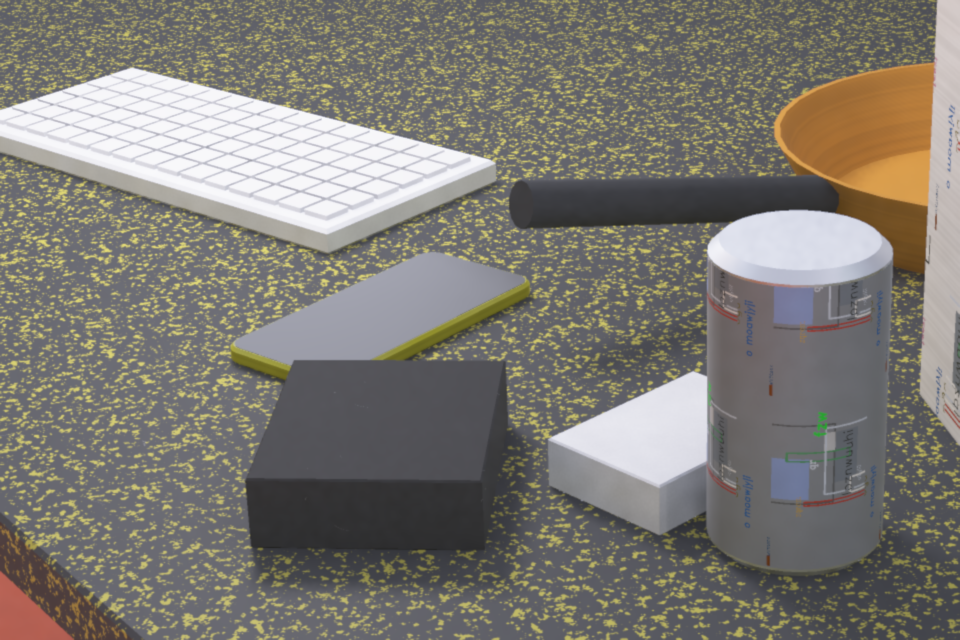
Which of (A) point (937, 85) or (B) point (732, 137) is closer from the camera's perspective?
(A) point (937, 85)

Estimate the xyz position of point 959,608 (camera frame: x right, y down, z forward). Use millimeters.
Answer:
(171, 103, 801)

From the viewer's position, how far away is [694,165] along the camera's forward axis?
4.066ft

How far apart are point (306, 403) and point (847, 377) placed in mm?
231

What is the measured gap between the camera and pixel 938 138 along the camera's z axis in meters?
0.907

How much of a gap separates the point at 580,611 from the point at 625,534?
0.059 metres

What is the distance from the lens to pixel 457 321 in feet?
3.401

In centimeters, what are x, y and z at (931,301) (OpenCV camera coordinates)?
(18.8, -0.8, 93.4)

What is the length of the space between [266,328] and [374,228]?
0.140 m

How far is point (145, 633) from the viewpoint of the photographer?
80.7 centimetres

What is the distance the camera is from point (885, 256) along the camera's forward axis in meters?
0.793

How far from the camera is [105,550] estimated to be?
86.4cm

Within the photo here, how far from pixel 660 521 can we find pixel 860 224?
0.451 feet

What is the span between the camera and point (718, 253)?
79.9 cm

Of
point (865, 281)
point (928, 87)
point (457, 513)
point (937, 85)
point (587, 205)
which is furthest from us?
point (928, 87)

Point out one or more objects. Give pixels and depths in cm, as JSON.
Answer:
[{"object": "phone", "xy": [385, 315], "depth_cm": 104.3}, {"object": "can", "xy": [797, 390], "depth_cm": 79.2}]

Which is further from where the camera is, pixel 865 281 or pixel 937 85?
pixel 937 85

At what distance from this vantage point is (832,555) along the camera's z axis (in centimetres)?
82.0
